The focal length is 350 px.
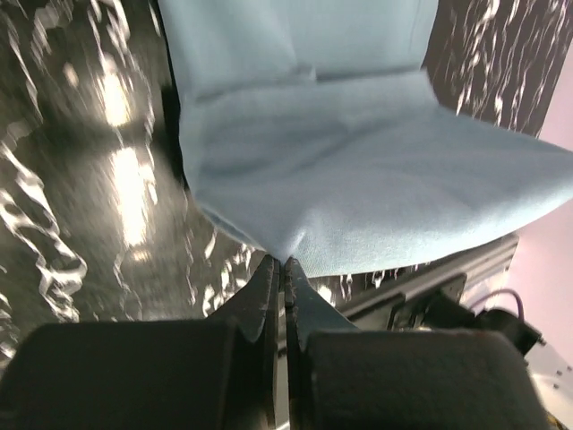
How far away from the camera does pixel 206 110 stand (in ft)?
0.791

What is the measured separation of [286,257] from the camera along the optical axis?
0.141 metres

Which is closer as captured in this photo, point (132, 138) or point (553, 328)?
point (132, 138)

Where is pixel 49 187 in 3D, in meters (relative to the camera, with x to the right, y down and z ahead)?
(-0.145, -0.019, 0.210)

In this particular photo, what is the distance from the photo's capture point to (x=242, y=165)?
0.254m

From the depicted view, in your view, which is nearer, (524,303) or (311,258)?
(311,258)

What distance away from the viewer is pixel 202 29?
0.726 feet

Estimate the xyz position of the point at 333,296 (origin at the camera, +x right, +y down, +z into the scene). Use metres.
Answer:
(0.055, 0.094, 0.421)

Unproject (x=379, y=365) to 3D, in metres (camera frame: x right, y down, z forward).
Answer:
(0.008, 0.013, 0.032)

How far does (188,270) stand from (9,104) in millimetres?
161

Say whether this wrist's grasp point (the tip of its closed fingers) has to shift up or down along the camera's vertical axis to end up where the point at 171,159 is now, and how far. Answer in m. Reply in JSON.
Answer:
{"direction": "up", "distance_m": 0.061}

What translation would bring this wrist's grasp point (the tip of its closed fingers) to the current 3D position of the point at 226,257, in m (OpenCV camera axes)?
(-0.052, 0.015, 0.158)

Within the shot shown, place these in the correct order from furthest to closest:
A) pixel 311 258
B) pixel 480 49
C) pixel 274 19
pixel 480 49
pixel 274 19
pixel 311 258

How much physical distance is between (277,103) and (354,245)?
14.5 cm

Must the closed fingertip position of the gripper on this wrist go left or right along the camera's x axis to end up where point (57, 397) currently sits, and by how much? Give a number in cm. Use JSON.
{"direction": "left", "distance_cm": 1.8}

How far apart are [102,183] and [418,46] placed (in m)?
0.306

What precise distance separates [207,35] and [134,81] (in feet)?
0.180

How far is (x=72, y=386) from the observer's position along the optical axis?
1.20 inches

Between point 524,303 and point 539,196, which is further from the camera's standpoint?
point 524,303

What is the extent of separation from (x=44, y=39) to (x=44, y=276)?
14.3 cm

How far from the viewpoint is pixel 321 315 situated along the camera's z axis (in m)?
0.083

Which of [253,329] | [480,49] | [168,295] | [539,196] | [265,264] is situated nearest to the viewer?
[253,329]

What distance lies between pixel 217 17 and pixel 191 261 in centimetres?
18.0

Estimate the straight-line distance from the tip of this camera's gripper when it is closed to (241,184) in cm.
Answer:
10.4

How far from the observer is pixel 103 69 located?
0.204 meters

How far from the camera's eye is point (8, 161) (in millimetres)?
193

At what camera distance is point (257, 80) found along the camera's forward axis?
0.846 ft
